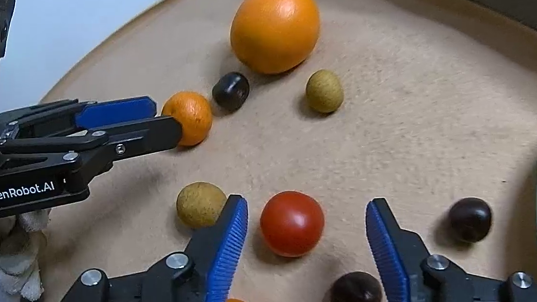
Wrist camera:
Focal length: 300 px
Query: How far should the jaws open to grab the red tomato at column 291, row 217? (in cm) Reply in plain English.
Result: For the red tomato at column 291, row 217, the width is 3.0 centimetres.
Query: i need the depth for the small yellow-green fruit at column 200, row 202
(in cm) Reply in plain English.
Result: The scene depth at the small yellow-green fruit at column 200, row 202 is 14.6 centimetres.
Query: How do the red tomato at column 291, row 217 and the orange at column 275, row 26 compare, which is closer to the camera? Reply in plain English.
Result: Looking at the red tomato at column 291, row 217 and the orange at column 275, row 26, what sits nearer the lens is the red tomato.
